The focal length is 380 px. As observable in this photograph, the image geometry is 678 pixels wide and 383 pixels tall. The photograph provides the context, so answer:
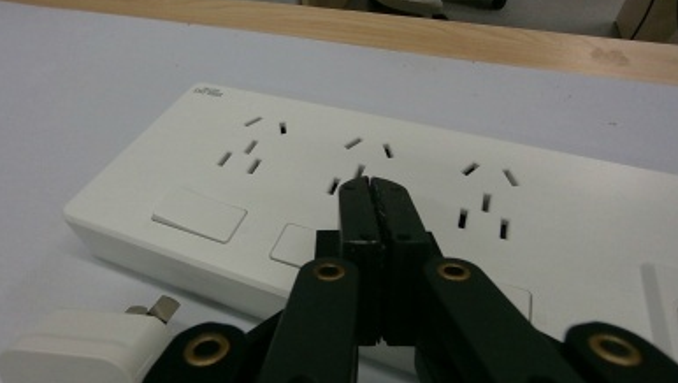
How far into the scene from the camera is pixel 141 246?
121mm

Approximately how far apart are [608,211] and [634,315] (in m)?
0.036

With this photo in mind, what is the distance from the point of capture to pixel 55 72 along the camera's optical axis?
23.8cm

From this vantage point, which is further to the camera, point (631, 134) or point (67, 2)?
point (67, 2)

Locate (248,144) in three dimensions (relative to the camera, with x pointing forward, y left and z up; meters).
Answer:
(0.149, 0.035, 0.018)

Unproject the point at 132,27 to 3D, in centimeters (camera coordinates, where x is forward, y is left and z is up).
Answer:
(27.6, 15.2, 12.1)

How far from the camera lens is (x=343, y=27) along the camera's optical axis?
0.311 metres

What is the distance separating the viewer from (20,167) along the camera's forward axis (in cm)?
18.0

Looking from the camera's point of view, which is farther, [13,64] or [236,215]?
[13,64]

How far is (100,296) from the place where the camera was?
13.4 centimetres

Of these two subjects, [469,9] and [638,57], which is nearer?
[638,57]

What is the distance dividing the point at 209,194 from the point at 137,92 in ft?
0.418

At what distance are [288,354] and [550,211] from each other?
104 mm

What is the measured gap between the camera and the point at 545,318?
0.096m

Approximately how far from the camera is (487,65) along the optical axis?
0.227 metres

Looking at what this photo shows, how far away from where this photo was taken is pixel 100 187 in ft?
0.449

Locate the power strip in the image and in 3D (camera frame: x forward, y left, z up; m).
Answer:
(230,187), at (0.134, 0.038, 0.002)

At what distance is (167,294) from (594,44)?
325 millimetres
